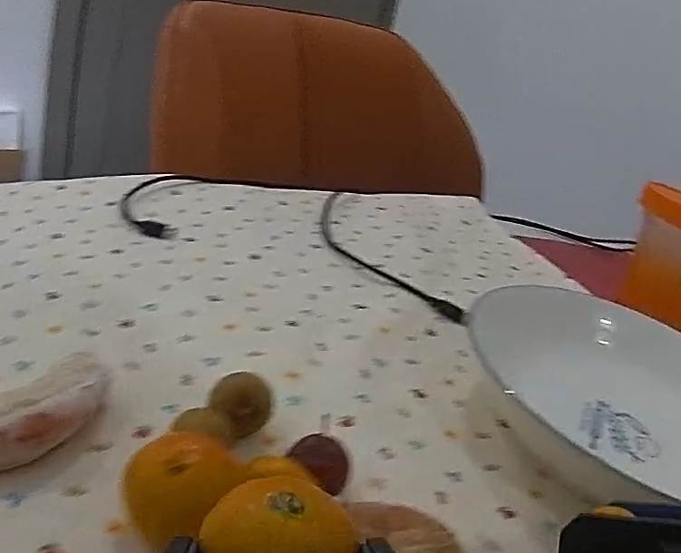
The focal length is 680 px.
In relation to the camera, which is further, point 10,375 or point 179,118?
point 179,118

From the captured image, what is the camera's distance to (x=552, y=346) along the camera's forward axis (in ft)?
1.272

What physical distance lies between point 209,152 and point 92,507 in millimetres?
439

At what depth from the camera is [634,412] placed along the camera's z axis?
0.363 meters

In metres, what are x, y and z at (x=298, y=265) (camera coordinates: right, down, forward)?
(-0.027, -0.008, 0.444)

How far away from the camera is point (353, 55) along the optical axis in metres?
0.795

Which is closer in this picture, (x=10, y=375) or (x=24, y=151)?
(x=10, y=375)

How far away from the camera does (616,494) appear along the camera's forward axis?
0.254 m

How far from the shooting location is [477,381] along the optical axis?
364 mm

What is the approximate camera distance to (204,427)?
0.781 feet

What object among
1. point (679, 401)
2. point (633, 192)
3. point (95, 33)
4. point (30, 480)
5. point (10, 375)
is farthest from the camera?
point (95, 33)

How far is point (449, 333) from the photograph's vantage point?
1.348ft

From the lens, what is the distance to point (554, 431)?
258 millimetres

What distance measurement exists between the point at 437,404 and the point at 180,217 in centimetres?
24.7

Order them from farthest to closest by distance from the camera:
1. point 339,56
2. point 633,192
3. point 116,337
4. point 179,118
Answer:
point 633,192 → point 339,56 → point 179,118 → point 116,337

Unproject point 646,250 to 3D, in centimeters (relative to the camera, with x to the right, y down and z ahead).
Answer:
(25.9, -3.0, 53.1)

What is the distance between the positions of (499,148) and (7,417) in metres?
1.356

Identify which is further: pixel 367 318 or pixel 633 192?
pixel 633 192

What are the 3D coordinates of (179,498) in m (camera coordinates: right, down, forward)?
(-0.049, 0.067, 0.193)

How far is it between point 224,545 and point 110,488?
0.108m

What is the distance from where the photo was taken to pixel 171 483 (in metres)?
0.194

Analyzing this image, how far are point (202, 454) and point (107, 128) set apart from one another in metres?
1.587
